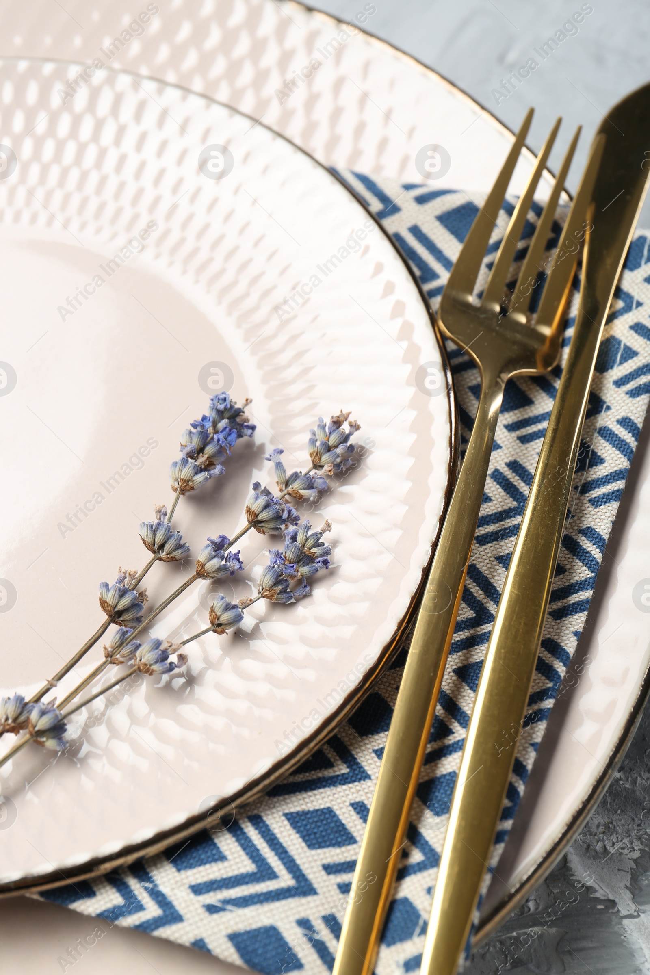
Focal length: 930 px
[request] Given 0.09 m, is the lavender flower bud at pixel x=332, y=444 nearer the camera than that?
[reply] nope
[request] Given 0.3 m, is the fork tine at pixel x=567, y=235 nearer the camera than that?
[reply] yep
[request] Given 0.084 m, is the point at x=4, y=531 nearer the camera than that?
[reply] nope
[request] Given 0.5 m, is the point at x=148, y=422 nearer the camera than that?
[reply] yep
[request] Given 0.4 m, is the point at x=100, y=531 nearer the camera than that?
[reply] yep
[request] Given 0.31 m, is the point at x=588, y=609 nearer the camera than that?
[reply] yep
